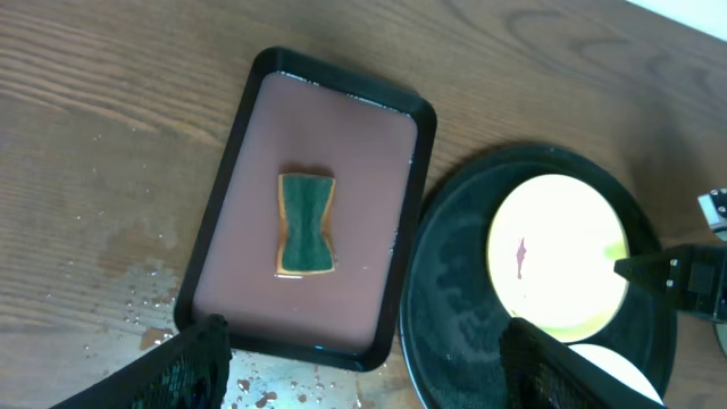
Taken left-right from the claw, the sponge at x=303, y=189 is located 5.9 centimetres left.
The distance from the camera to the sponge is 34.8 centimetres.
The remaining forward travel before the fingers are even with the yellow plate at x=557, y=239 is 30.8 centimetres.
To be in line with the yellow plate at x=557, y=239, the fingertips should slide 22.9 centimetres right.
